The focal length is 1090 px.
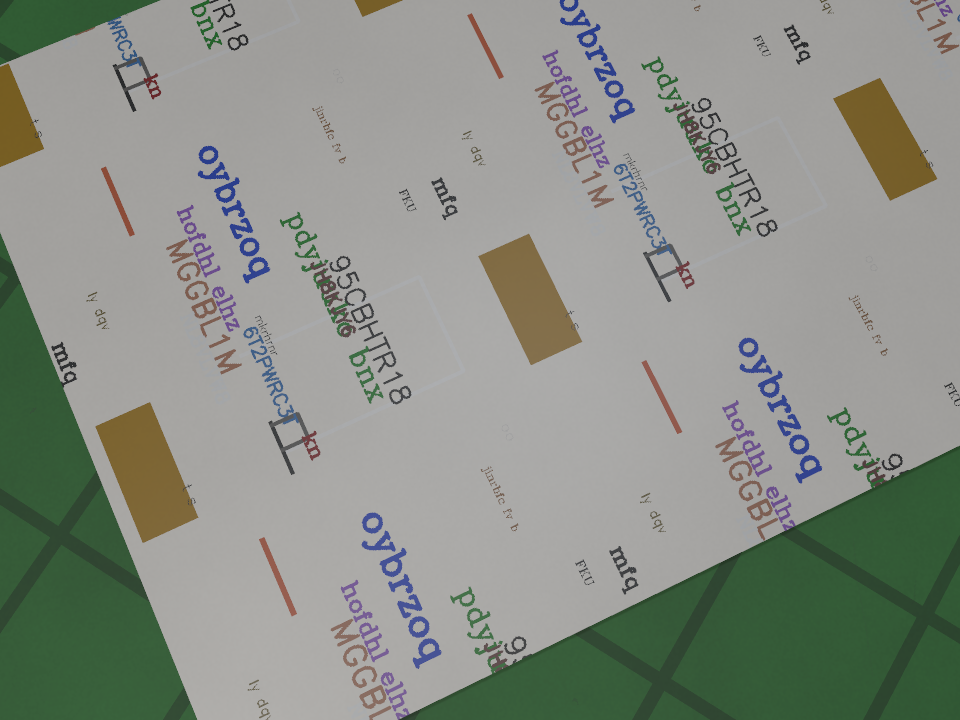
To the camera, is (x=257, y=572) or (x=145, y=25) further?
(x=145, y=25)

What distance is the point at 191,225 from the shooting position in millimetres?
230

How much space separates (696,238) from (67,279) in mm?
132

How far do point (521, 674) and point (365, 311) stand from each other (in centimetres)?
8.2

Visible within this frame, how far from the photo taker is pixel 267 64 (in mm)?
237

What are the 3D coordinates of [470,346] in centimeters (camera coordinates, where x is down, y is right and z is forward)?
(-0.3, -0.2, 22.6)

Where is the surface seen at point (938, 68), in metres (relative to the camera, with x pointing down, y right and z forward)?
(-0.064, 0.101, 0.241)

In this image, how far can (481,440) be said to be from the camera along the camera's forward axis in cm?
22.3

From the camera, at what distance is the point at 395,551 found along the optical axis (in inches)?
8.58

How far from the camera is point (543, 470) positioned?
222 millimetres

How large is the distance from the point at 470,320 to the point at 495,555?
0.049m

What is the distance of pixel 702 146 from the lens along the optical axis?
0.236m

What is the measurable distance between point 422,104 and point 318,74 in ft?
0.078

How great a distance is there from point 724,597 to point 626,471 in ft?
0.115

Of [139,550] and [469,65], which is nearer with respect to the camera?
[139,550]

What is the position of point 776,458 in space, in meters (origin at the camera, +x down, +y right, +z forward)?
(0.020, 0.061, 0.224)

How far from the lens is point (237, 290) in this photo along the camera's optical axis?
0.227 m

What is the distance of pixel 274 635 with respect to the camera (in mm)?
214

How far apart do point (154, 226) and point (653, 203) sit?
0.106 m

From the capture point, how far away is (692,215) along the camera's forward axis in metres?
0.233
